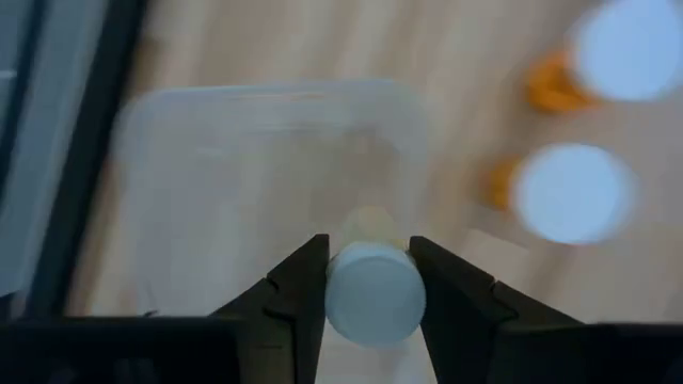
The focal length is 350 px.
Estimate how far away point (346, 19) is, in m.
0.218
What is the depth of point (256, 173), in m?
0.232
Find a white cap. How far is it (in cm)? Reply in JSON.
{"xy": [376, 297], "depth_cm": 8.4}
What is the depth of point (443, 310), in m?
0.078
